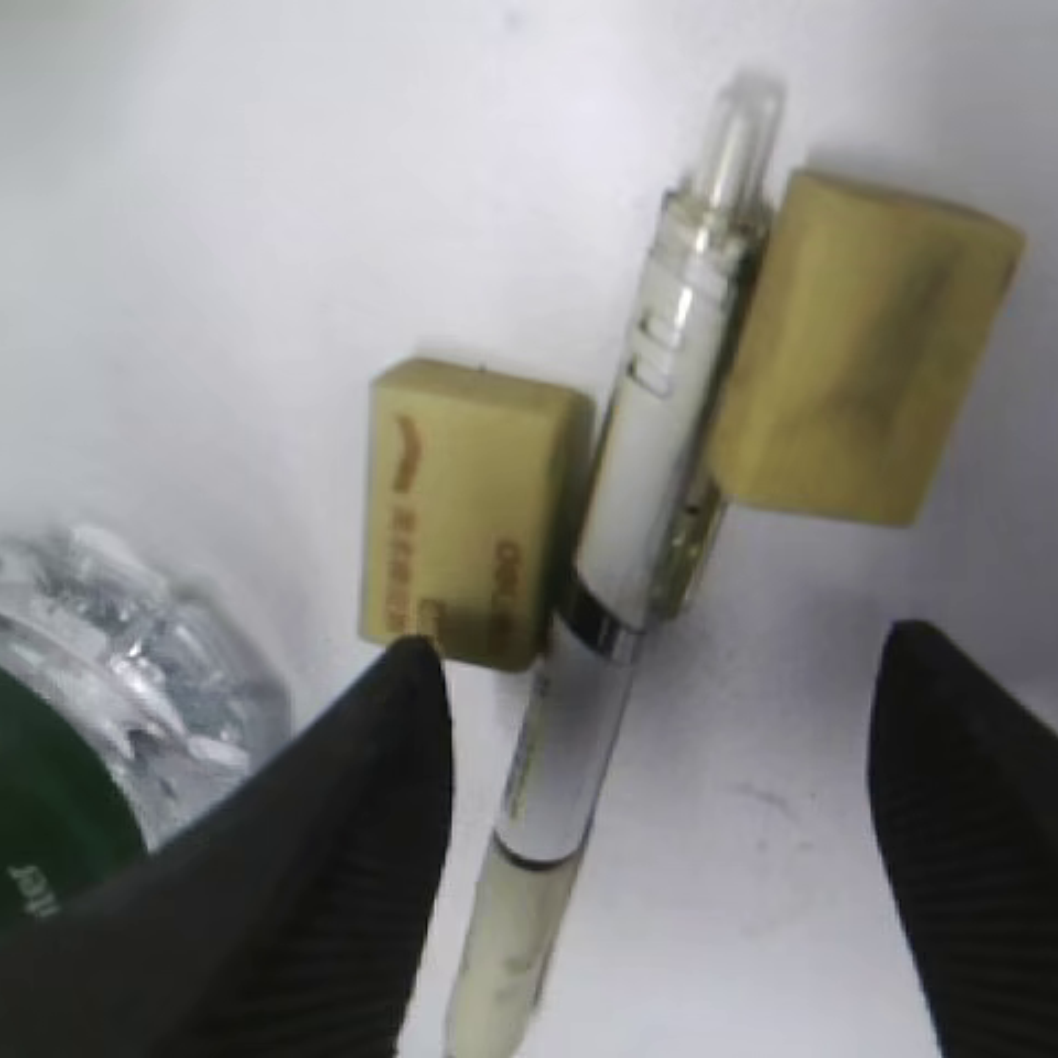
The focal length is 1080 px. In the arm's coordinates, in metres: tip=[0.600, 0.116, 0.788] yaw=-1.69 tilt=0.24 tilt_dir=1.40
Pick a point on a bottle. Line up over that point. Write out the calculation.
Bottle: pixel (51, 730)
Where the gripper would land: (687, 651)
Gap right in the picture ≈ -0.061 m
Gap up in the picture ≈ 0.003 m
Picture right, in the arm's axes = (cos(yaw), sin(yaw)) = (cos(-1.69), sin(-1.69)) = (-0.119, -0.993)
Picture up, in the arm's axes = (-sin(yaw), cos(yaw)) = (0.993, -0.119)
Move = gap right × picture right + gap up × picture up = -0.061 × (-0.119, -0.993) + 0.003 × (0.993, -0.119) = (0.010, 0.060) m
New position = tip + move = (0.600, 0.116) + (0.010, 0.060) = (0.610, 0.176) m
Distance to move = √(0.010² + 0.060²) = 0.061 m
Lined up before the move (within 0.02 m)? 0.061 ≥ 0.02, so no
